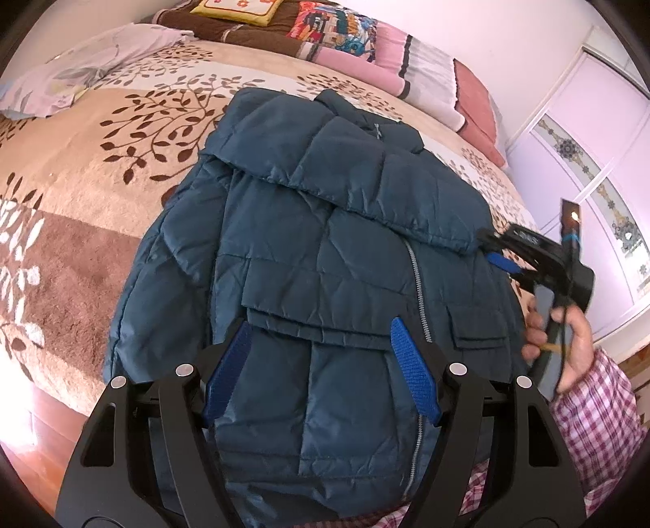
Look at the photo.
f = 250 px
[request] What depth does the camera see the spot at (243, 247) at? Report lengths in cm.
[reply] Approximately 18.7 centimetres.
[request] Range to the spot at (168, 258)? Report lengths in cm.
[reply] It's roughly 15.8 centimetres from the lens.
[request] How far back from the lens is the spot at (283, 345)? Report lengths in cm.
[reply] 16.3 centimetres from the camera.
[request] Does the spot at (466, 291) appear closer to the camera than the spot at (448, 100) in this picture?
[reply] yes
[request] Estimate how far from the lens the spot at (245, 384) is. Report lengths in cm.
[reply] About 14.2 centimetres from the camera.
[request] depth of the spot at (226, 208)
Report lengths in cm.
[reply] Roughly 20.1 centimetres from the viewpoint.
